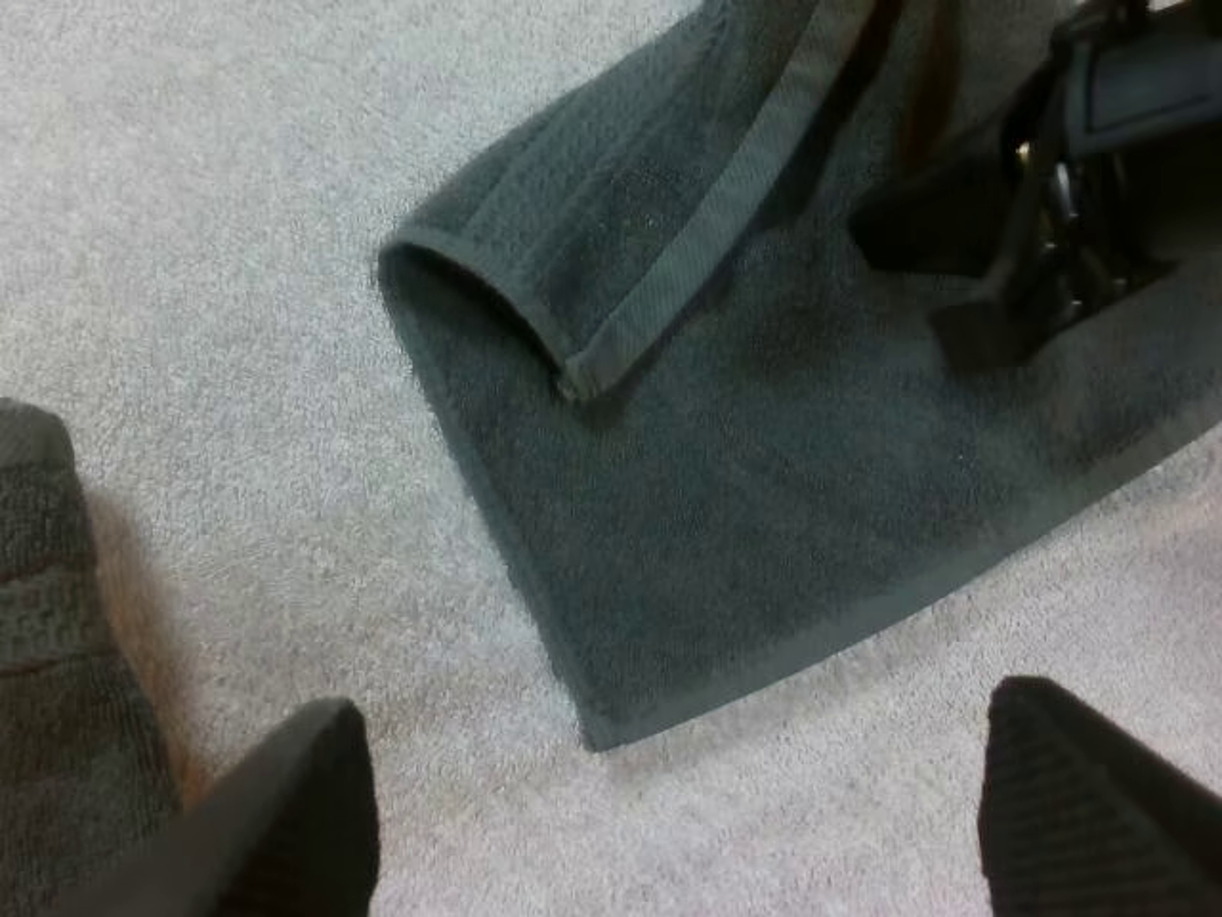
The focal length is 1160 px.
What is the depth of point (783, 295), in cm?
39.9
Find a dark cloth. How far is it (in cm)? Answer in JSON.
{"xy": [728, 457], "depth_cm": 38.9}
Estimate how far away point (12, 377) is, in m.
0.353
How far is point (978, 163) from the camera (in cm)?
31.8
